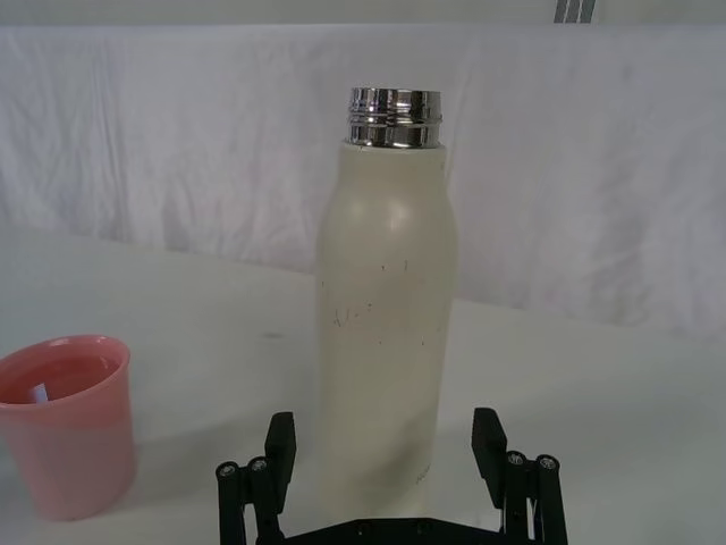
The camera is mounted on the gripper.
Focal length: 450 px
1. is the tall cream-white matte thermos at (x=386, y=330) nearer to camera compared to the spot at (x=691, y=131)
yes
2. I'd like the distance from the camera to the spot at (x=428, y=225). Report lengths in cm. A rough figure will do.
Somewhere near 18 centimetres.
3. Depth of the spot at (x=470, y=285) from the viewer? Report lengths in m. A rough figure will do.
Around 0.60 metres.
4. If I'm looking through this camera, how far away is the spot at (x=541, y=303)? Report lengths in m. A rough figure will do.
Somewhere near 0.58 metres.
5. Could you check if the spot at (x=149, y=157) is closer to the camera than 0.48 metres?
no
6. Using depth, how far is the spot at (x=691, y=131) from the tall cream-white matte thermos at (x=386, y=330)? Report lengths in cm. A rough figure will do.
Somewhere around 48 centimetres.
